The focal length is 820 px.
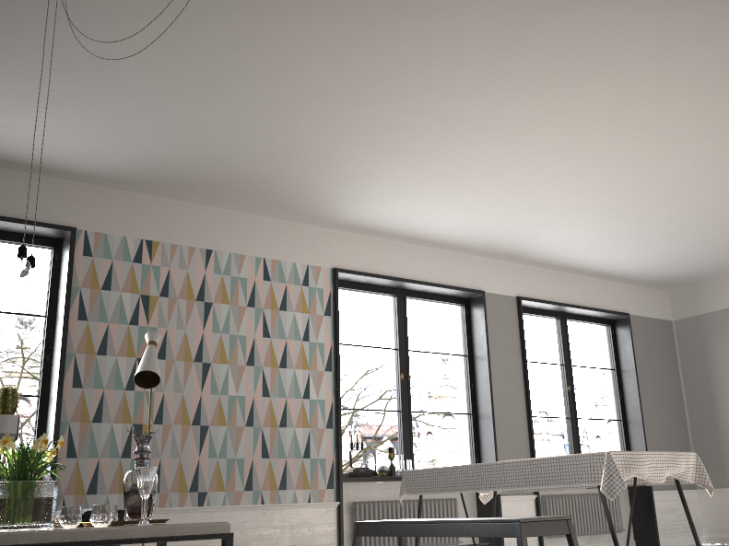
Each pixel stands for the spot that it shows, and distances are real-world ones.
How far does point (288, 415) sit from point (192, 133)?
2536 millimetres

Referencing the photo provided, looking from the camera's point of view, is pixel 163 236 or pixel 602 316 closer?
pixel 163 236

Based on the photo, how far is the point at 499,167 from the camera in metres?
6.23

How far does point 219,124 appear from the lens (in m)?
5.41

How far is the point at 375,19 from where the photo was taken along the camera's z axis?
4.27 metres

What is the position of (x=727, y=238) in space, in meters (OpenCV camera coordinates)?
(3.69, -0.35, 8.17)

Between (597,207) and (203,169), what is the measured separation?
3.45 metres

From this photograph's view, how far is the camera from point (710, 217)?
7.52m

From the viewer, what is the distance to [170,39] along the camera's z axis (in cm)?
441

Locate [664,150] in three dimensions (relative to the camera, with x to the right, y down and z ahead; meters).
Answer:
(2.25, -0.92, 6.01)

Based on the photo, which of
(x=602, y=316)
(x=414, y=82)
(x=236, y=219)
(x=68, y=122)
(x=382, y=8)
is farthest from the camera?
(x=602, y=316)

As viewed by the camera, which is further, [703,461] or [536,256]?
[703,461]

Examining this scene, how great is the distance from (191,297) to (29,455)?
344 centimetres

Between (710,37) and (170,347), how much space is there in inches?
172

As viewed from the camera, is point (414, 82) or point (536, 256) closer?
point (414, 82)

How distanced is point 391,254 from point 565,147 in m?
2.40

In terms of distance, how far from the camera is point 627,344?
31.4ft

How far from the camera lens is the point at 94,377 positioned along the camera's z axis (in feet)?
19.7

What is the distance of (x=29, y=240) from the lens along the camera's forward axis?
243 inches

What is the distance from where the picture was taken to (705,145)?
5.93 metres

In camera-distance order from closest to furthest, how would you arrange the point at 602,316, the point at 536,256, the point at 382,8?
the point at 382,8
the point at 536,256
the point at 602,316

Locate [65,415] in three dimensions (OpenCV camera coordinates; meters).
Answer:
(-2.10, 1.00, 5.83)

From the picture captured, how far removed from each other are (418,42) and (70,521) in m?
2.96
